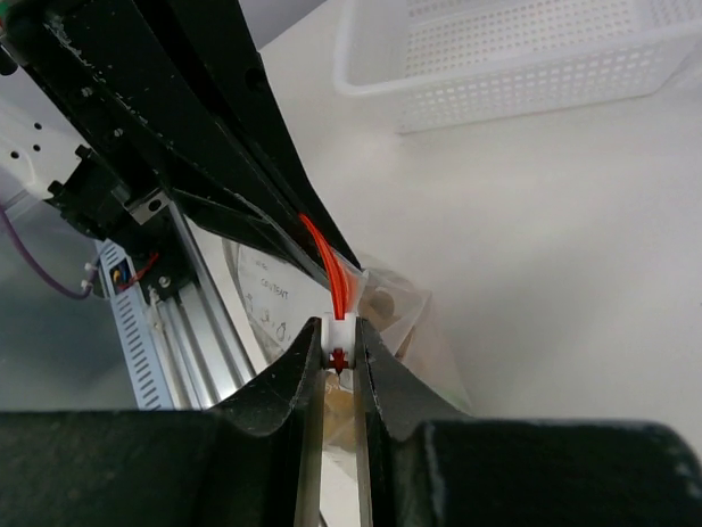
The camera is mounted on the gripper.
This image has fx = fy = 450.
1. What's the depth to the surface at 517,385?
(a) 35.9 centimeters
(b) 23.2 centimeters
a
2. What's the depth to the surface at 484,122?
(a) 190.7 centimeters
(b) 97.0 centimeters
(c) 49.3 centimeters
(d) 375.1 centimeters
c
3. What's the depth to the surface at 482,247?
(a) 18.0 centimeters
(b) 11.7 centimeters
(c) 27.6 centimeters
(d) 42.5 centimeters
d
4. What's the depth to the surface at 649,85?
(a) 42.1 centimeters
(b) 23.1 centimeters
a
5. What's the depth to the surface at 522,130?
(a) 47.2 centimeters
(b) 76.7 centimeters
a
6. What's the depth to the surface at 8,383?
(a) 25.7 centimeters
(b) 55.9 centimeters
b
